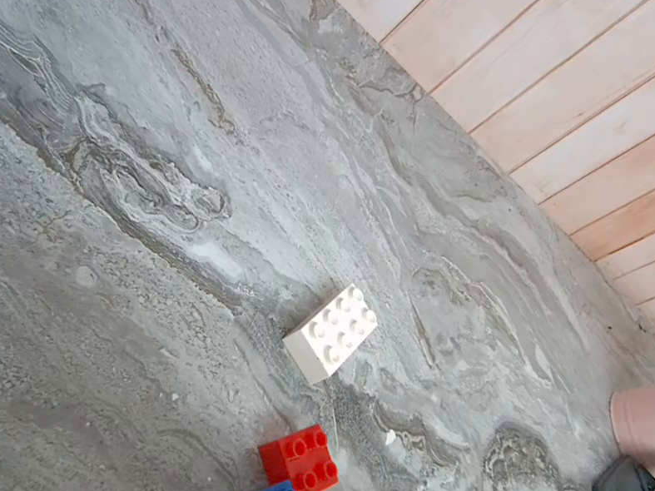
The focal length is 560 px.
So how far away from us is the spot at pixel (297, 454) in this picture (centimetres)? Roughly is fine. 28
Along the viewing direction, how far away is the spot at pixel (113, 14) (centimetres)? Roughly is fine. 35
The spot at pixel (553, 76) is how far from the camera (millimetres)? 593
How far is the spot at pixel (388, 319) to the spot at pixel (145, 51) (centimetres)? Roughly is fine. 23
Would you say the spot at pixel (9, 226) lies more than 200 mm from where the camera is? yes
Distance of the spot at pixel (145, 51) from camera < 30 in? yes
